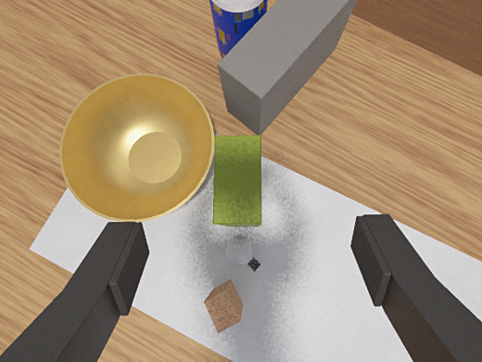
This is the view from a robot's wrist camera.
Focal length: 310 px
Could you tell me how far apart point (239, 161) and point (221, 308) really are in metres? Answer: 0.170
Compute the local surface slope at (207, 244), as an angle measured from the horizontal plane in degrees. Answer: 0
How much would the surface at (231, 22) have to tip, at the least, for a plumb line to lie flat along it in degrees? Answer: 0
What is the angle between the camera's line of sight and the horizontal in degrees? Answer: 81
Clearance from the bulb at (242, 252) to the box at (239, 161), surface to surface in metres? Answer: 0.012
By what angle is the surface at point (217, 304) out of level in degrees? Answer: 0
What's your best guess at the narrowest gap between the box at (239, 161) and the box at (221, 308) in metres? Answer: 0.062
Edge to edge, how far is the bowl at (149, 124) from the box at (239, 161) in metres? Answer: 0.020
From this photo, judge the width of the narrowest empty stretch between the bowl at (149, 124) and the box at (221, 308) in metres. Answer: 0.096
